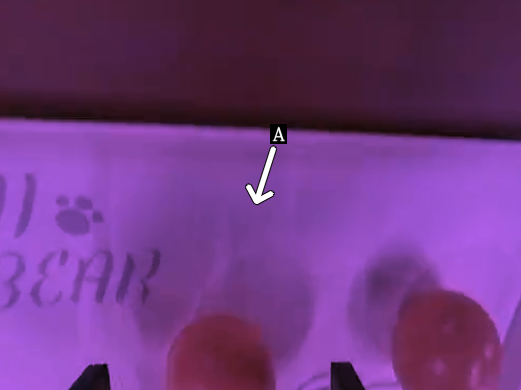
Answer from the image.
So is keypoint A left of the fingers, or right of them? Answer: right
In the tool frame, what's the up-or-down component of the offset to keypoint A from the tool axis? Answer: up: 6.3cm
